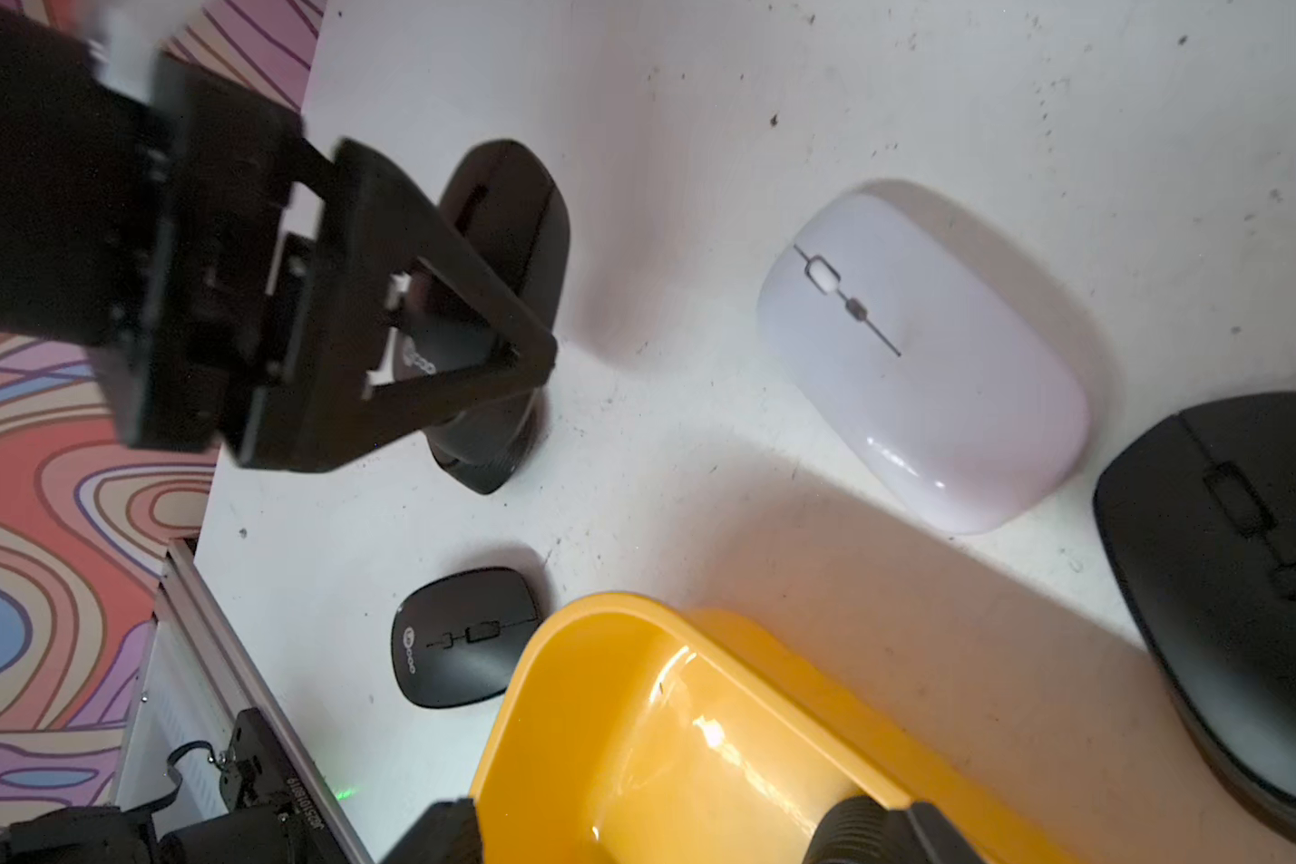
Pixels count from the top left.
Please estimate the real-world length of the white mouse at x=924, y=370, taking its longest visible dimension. Best guess, 11 cm.
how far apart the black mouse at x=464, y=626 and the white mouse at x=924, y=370 approx 22 cm
